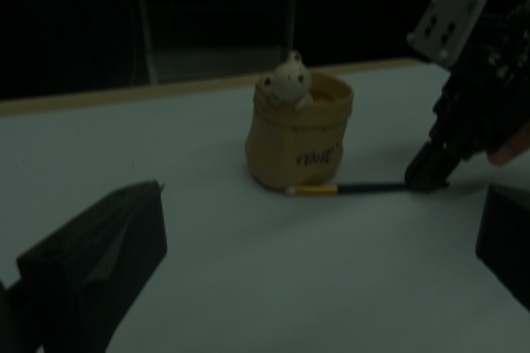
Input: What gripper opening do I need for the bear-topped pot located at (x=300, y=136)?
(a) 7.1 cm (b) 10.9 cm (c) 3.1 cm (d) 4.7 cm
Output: (a)
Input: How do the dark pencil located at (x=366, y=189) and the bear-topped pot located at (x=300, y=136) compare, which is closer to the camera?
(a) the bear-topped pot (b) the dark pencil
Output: (a)
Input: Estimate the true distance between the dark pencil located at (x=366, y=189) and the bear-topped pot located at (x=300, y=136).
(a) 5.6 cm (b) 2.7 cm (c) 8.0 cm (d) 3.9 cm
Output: (c)
